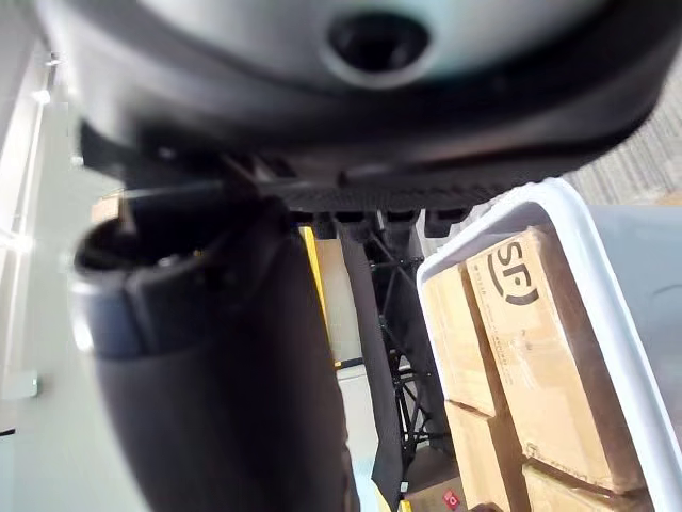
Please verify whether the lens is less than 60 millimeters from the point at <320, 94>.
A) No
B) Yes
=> B
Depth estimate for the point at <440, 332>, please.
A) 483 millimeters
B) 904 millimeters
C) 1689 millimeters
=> A
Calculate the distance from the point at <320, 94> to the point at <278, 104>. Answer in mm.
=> 6 millimeters
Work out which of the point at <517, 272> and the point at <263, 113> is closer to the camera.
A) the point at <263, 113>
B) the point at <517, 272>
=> A
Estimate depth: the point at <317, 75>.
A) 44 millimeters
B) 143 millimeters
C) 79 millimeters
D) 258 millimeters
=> A
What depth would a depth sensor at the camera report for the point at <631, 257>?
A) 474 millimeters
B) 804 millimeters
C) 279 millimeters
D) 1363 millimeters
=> C
